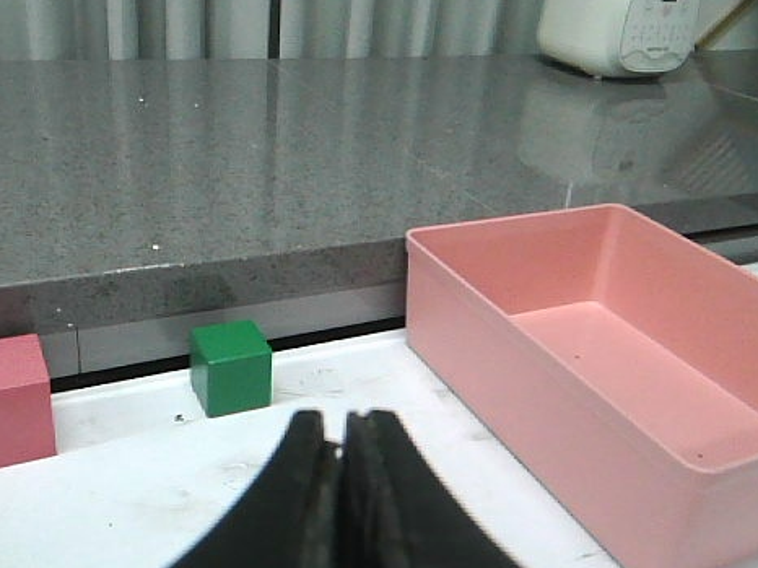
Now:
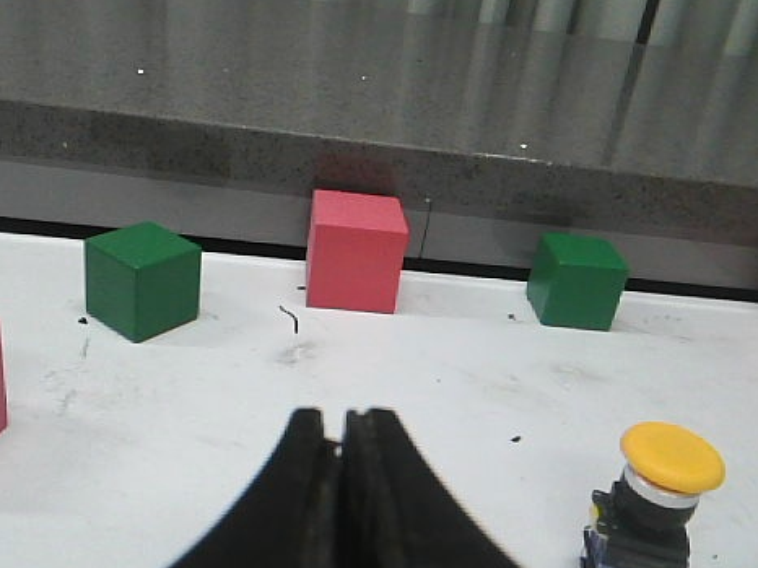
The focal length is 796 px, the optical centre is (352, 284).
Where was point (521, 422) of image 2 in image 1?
hidden
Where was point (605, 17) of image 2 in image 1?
[236, 35]
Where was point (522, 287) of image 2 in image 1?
[186, 377]
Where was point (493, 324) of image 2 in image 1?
[161, 433]
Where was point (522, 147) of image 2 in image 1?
[155, 249]
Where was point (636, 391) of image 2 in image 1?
hidden
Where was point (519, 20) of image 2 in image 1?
[153, 48]
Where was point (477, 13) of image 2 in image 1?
[108, 48]
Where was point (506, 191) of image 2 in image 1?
[148, 297]
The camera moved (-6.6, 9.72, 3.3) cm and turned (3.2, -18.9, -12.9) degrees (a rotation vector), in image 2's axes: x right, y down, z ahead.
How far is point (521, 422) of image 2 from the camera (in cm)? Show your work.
In image 1: hidden, so can't triangulate
Depth by eye ≈ 44.1 cm
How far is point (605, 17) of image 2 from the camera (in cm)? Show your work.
In image 1: (236, 35)
Lens distortion: small
Corrected for the turn = (236, 35) rotated by (-3.2, 18.9, 12.9) degrees = (553, 89)
Shift in y = 89 - 17 = 72 px
Pixels from centre = 89 - 284 = -195 px
Depth = (focal length * move down - pixels from centre * move ahead) / shift = (796 * 9.72 - (-195) * 3.3) / 72 = (7737.12 - (-643.5)) / 72 = 8380.62 / 72 = 116.4 cm
